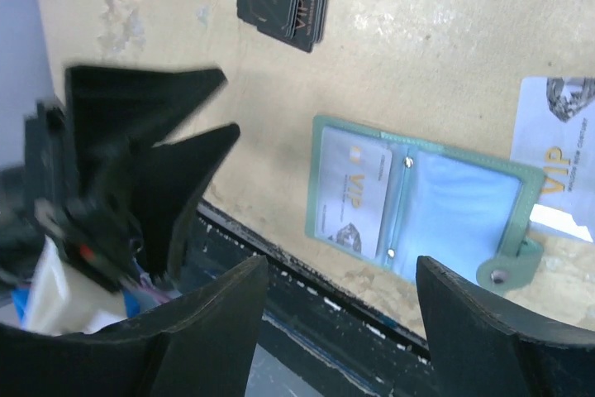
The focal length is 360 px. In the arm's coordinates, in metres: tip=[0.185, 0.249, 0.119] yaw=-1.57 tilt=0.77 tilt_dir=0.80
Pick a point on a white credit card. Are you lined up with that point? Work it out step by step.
White credit card: at (578, 117)
Spot straight below the gripper: (434, 204)
Error right in the image ≈ 0.070 m
Error up in the image ≈ 0.057 m
Image right, in the arm's axes = (cos(yaw), sin(yaw)) = (cos(-1.57), sin(-1.57)) = (0.001, -1.000)
Image up, in the arm's axes = (-sin(yaw), cos(yaw)) = (1.000, 0.001)
Move = error right × image right + error up × image up = 0.070 × (0.001, -1.000) + 0.057 × (1.000, 0.001) = (0.057, -0.070) m
New position = tip + move = (0.185, 0.249) + (0.057, -0.070) = (0.242, 0.179) m
Length of the move = √(0.057² + (-0.070)²) = 0.090 m
Lined up (within 0.02 m)? 0.090 ≥ 0.02, so no
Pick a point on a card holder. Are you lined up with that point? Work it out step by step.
Card holder: at (446, 210)
Spot straight below the gripper: (434, 204)
Error right in the image ≈ 0.009 m
Error up in the image ≈ -0.003 m
Image right, in the arm's axes = (cos(yaw), sin(yaw)) = (cos(-1.57), sin(-1.57)) = (0.001, -1.000)
Image up, in the arm's axes = (-sin(yaw), cos(yaw)) = (1.000, 0.001)
Move = error right × image right + error up × image up = 0.009 × (0.001, -1.000) + (-0.003) × (1.000, 0.001) = (-0.003, -0.009) m
New position = tip + move = (0.185, 0.249) + (-0.003, -0.009) = (0.182, 0.240) m
Length of the move = √((-0.003)² + (-0.009)²) = 0.009 m
Lined up (within 0.02 m)? 0.009 < 0.02, so yes
